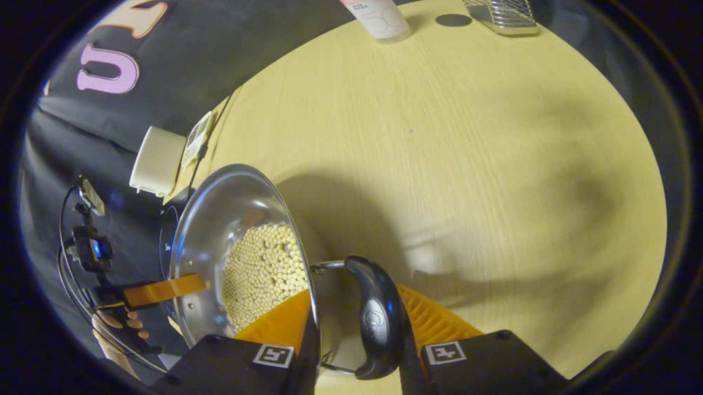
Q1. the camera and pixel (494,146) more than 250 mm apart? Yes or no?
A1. No

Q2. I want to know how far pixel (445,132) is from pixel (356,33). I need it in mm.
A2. My estimate is 288 mm.

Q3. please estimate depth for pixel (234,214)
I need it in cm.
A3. Around 25.5 cm.

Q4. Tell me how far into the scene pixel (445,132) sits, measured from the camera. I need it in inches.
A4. About 7.5 in.

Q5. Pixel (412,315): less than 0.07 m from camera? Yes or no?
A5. No

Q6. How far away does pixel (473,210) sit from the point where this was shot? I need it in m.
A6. Roughly 0.166 m.

